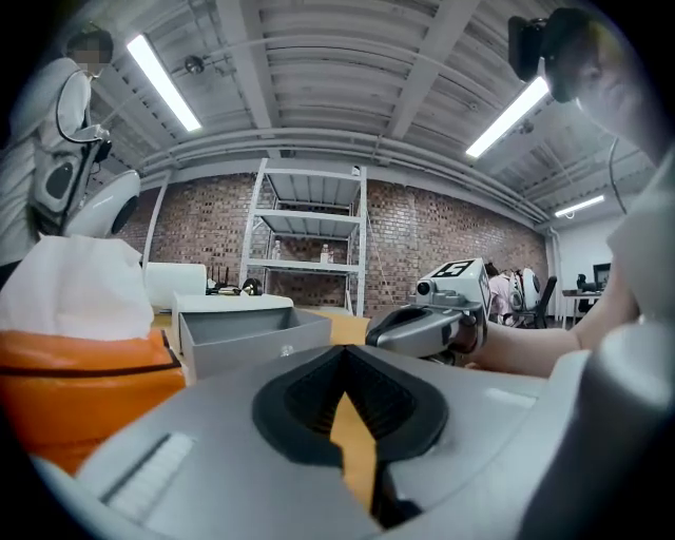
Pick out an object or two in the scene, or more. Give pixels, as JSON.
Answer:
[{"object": "box", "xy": [70, 394]}]

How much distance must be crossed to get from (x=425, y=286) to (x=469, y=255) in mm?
2921

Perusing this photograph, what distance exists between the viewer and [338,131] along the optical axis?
5.095ft

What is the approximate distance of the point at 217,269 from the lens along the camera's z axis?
69.18 inches

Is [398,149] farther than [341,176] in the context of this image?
Yes

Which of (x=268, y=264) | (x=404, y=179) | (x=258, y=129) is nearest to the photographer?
(x=268, y=264)

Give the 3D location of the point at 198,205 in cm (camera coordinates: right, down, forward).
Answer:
(-207.5, -93.5, 178.0)

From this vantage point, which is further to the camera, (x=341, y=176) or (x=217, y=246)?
(x=217, y=246)

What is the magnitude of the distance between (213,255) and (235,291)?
1.832 meters

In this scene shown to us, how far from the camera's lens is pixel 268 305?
321mm

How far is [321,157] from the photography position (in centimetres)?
210.2

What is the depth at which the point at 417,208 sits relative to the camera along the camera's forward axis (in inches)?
86.06

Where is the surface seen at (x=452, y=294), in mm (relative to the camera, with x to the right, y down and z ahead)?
(131, 30, 163)

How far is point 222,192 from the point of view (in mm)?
1853

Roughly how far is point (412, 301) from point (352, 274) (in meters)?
1.761

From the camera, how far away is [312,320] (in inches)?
13.19

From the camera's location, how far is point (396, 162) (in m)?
2.142

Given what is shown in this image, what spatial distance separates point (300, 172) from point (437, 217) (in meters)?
2.099
